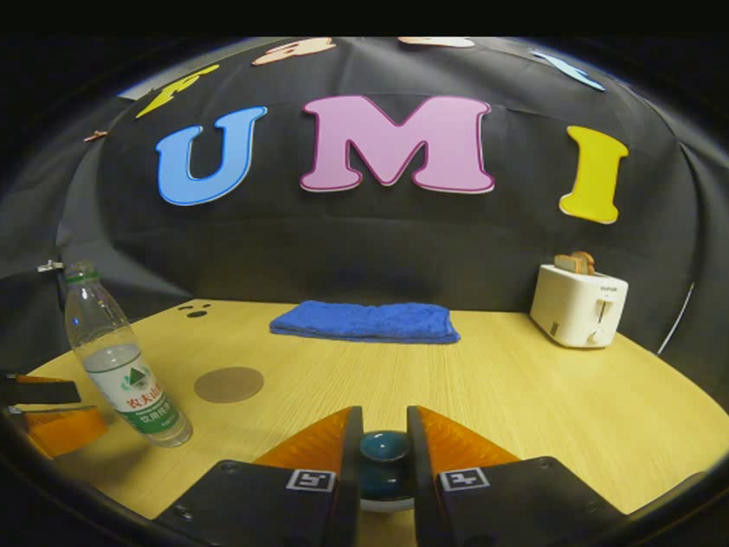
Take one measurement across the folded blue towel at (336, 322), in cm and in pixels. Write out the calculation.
True span ≈ 37.9 cm
Endpoints: (272, 321), (452, 324)
Apparent span = √((452 - 272)² + (324 - 321)²) = 180 px
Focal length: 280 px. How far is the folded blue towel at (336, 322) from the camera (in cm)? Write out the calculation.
Distance = focal length · true span / apparent span = 280 · 37.9 / 180 = 59.0 cm
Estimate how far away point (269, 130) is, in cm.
49.8
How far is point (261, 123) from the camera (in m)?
0.49
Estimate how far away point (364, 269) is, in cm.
65.7
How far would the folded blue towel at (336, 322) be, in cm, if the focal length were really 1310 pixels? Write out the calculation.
Distance = focal length · true span / apparent span = 1310 · 37.9 / 180 = 275.8 cm
